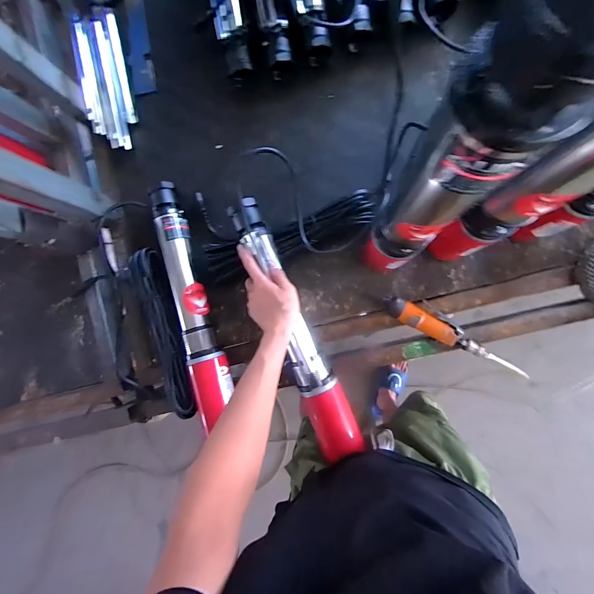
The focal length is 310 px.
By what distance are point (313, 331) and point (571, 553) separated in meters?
1.603

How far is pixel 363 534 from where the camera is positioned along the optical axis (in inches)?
13.21

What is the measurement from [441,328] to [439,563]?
1.153 ft

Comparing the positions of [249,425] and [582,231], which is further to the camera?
[582,231]

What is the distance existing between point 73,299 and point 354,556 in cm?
71.0

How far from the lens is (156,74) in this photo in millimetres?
700

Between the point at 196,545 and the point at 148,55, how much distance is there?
92.7cm

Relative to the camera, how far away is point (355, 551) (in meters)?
0.315

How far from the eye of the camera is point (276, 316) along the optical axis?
491 mm

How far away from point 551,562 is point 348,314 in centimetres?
163.2

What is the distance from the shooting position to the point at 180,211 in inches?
24.55

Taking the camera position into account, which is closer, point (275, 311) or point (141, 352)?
point (275, 311)

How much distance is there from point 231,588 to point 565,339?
1.435m

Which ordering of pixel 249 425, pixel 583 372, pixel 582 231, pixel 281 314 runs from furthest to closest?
pixel 583 372 → pixel 582 231 → pixel 281 314 → pixel 249 425

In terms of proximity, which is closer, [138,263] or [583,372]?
[138,263]

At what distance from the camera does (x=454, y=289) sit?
0.585 metres

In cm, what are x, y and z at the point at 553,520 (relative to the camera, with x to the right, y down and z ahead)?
(109.8, 95.8, 130.6)

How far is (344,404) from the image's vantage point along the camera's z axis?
0.573 meters

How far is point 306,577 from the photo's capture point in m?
0.288

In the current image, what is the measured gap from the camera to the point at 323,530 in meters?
0.344

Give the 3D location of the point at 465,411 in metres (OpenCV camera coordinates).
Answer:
(0.827, 0.563, 1.502)

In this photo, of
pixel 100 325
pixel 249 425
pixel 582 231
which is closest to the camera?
pixel 249 425

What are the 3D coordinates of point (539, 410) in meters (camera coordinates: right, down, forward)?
(1.057, 0.493, 1.331)
